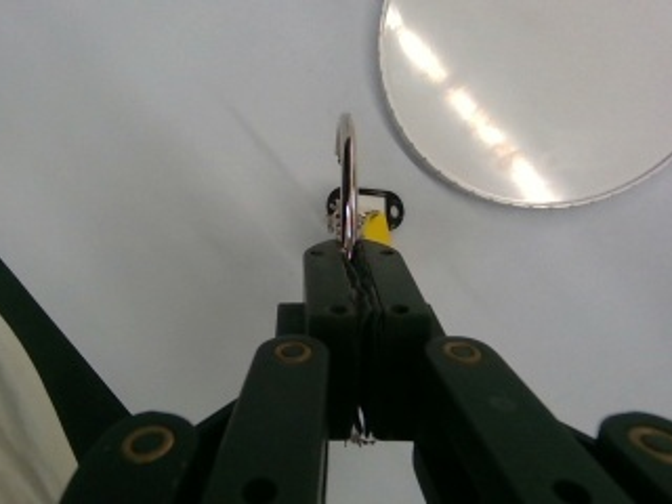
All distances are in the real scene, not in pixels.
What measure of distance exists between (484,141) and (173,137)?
0.172 metres

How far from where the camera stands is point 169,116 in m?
0.260

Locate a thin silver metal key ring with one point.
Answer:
(345,173)

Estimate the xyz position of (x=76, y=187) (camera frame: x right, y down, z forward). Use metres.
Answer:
(-0.159, -0.039, 0.269)

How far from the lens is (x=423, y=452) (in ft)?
0.249

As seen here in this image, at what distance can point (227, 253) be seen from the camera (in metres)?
0.267

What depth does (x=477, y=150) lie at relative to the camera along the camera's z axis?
9.35 inches

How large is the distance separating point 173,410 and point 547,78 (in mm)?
284

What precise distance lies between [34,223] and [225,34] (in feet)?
0.545

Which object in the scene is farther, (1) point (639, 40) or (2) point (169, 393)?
(2) point (169, 393)

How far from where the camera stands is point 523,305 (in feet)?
0.850

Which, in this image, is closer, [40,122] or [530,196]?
[530,196]

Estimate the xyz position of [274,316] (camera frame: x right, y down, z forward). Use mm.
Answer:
(-37, 38, 270)

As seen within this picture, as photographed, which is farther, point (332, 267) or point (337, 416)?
point (332, 267)

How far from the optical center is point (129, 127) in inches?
10.32

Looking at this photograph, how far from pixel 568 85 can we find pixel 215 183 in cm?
19.3

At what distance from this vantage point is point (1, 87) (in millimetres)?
265

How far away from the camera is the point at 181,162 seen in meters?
0.263
